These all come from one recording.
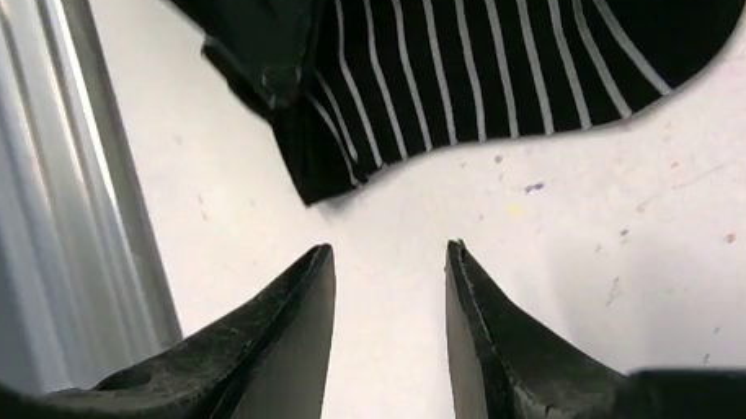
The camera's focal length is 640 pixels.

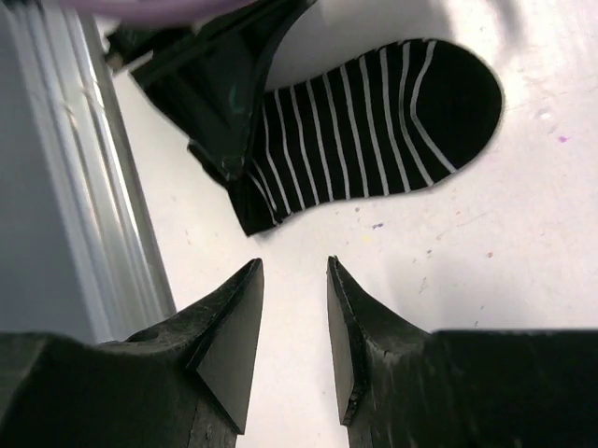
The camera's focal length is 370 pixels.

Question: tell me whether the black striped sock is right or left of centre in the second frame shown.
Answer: right

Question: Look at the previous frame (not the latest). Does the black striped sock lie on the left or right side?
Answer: right

